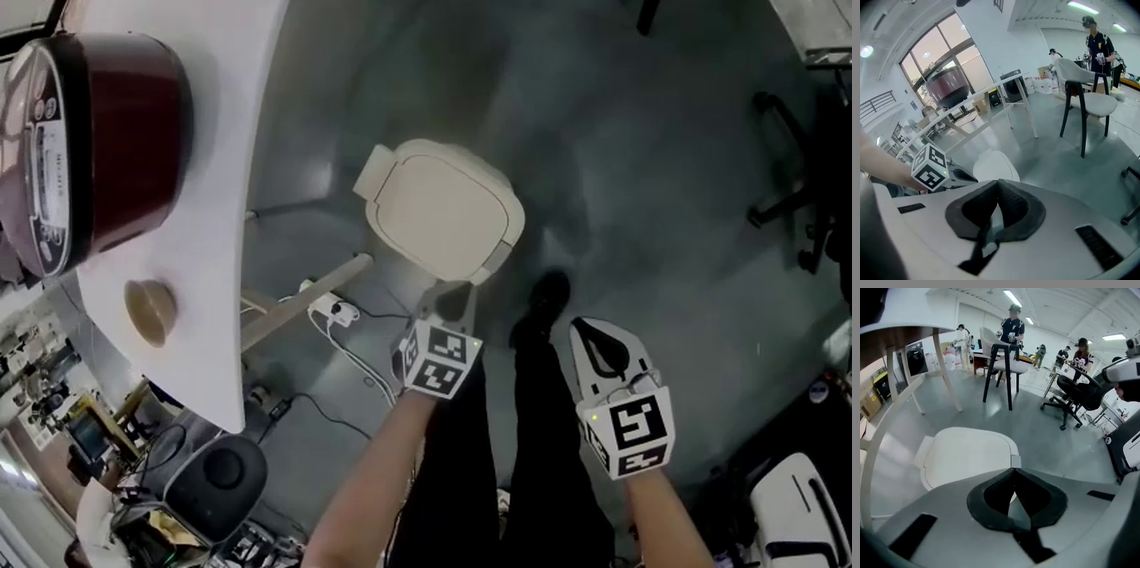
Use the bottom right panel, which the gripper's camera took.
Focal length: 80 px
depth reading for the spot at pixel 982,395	117 cm
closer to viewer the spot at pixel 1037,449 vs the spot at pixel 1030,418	the spot at pixel 1037,449
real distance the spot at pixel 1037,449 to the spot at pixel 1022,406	63 cm
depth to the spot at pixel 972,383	141 cm
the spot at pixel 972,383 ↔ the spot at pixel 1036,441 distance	144 cm
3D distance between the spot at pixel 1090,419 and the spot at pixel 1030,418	160 cm
